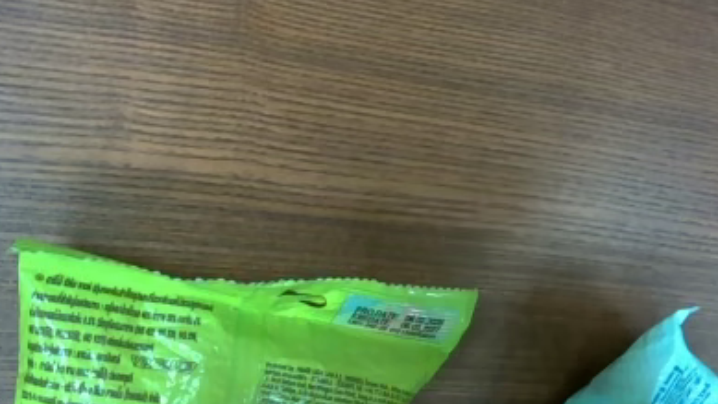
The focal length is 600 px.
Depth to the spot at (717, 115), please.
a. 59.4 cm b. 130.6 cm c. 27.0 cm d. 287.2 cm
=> c
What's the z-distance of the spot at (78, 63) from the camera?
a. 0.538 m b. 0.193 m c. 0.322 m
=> b
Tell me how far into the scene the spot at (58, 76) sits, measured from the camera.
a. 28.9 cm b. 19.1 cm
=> b
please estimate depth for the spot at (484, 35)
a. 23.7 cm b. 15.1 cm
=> a
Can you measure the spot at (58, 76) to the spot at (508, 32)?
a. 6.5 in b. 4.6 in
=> a
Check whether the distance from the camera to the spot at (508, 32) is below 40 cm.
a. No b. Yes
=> b
